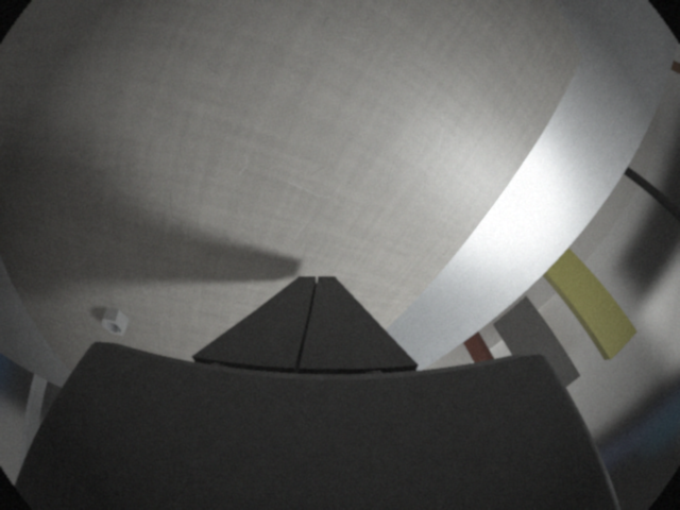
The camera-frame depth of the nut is 98 mm.
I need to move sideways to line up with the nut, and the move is 116 mm to the left.
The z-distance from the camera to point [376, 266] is 127 mm.
